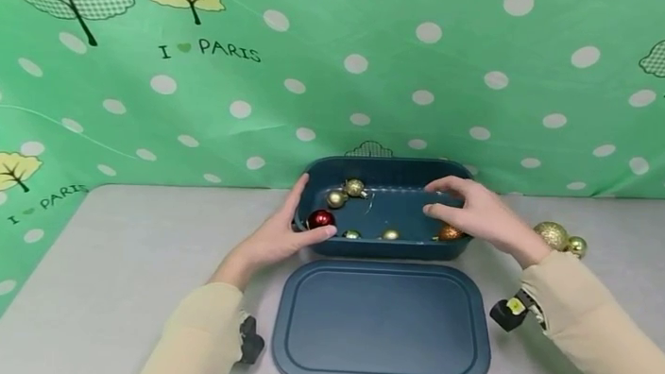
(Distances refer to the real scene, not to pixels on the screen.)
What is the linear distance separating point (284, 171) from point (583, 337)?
17.66 inches

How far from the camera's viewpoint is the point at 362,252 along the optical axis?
1.942 ft

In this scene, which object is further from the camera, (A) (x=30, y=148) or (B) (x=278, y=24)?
(A) (x=30, y=148)

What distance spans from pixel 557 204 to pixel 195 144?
0.538 meters

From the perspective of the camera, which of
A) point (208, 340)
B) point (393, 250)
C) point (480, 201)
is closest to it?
point (208, 340)

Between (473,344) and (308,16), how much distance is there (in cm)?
43.3

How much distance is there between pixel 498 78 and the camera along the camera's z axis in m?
0.461

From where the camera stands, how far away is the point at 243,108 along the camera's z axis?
572 mm

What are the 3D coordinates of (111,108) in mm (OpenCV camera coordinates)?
(-275, -110, 569)

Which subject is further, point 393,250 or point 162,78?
point 393,250

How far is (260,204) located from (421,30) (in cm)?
37.6

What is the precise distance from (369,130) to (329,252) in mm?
190

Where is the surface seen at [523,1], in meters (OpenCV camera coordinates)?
(0.173, -0.185, 0.376)

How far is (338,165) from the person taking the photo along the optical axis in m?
0.689

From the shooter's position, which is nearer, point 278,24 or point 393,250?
point 278,24

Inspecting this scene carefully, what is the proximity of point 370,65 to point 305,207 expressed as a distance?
0.260 meters

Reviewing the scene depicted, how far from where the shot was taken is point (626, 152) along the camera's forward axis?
0.553m

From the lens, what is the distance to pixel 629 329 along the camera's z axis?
1.133 ft

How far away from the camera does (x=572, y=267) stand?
380mm

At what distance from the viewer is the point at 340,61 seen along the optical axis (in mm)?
488

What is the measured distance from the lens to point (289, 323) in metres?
0.534

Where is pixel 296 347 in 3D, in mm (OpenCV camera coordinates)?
(-39, 198, 511)

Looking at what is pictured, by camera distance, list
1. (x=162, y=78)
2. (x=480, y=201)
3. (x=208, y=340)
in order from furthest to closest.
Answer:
(x=162, y=78) > (x=480, y=201) > (x=208, y=340)
